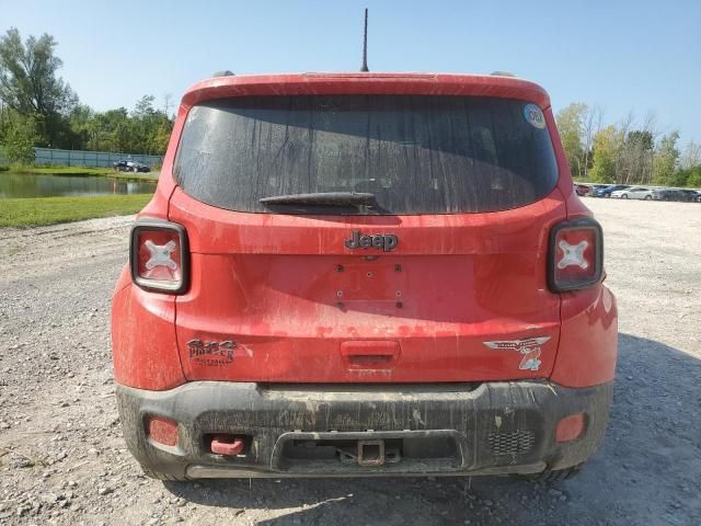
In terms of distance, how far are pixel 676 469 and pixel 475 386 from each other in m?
1.90

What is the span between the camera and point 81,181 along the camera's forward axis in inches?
1866

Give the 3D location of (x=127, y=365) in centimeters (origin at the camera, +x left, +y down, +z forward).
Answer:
(93, 43, 232)

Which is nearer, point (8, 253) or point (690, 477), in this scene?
point (690, 477)

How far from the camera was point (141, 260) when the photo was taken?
231 centimetres

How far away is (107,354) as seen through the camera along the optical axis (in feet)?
16.5

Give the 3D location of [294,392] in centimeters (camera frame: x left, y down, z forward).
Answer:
(22, 51, 219)

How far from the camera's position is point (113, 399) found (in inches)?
161

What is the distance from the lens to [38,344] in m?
5.21

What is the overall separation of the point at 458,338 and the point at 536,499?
133cm

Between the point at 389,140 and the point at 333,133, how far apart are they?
232mm

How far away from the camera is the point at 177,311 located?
87.8 inches

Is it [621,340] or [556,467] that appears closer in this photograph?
[556,467]

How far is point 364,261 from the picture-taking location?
7.23 feet

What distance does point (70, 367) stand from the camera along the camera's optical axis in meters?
4.71

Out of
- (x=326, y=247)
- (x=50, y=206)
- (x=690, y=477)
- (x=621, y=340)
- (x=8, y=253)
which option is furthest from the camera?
(x=50, y=206)

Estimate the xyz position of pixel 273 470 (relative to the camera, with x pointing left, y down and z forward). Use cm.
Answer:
(30, 81, 219)

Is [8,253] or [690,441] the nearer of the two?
[690,441]

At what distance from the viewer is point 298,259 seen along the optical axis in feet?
7.22

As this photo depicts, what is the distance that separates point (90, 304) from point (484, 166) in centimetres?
591

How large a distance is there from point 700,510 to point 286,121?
2820 mm

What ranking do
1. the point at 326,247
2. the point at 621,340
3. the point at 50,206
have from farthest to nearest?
the point at 50,206, the point at 621,340, the point at 326,247

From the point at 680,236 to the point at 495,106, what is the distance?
18416mm
